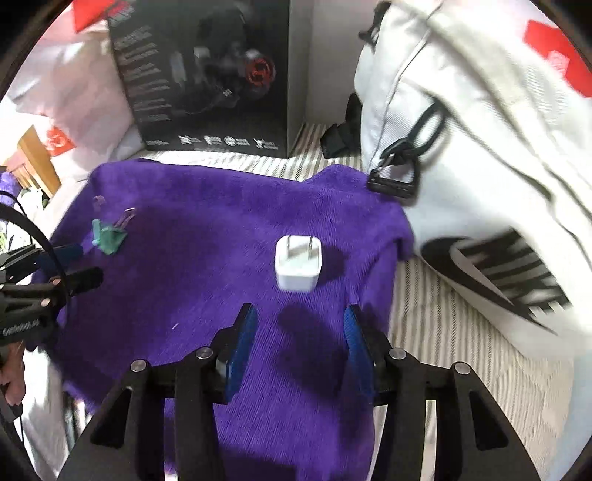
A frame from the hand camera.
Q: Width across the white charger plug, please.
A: 2.8 cm
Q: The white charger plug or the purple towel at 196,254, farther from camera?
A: the purple towel
